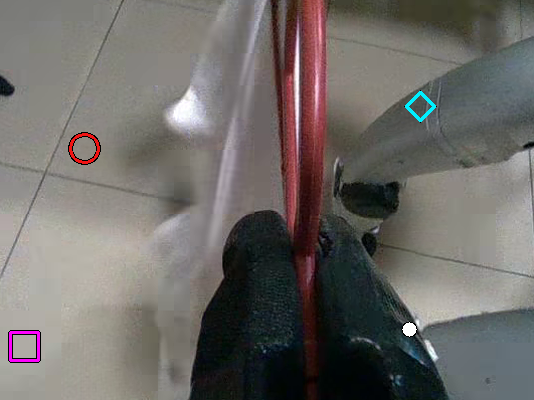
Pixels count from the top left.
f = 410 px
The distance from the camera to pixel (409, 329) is 64 mm.
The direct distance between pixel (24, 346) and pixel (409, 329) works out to 879 mm.
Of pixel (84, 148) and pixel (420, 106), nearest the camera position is pixel (420, 106).
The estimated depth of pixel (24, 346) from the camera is 757 mm.
